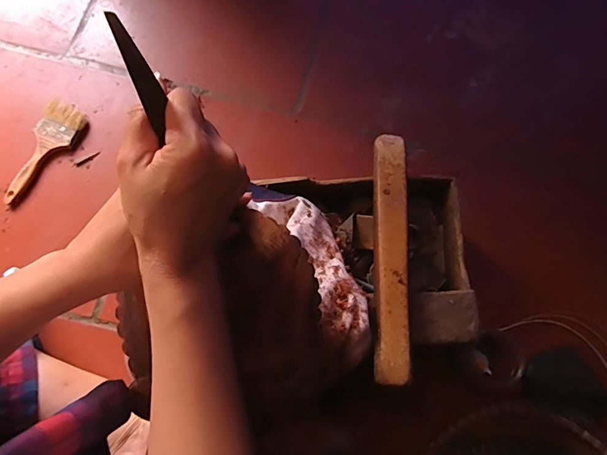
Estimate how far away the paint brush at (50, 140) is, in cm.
60.4
